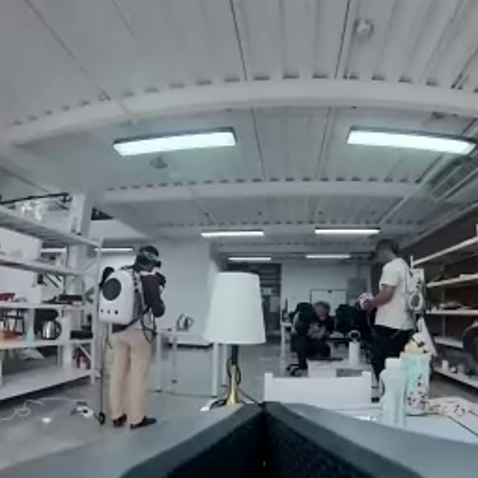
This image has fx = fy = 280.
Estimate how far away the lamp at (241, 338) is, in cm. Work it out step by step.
Real span: about 14.1 cm
Endpoints: (206, 338), (264, 338)
Span in the image = 264 - 206 = 58 px
Depth = focal length * real span / span in the image = 280 * 14.1 / 58 = 68.1 cm
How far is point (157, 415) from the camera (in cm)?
248.2
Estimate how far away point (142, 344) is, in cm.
217.7
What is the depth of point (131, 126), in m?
2.647
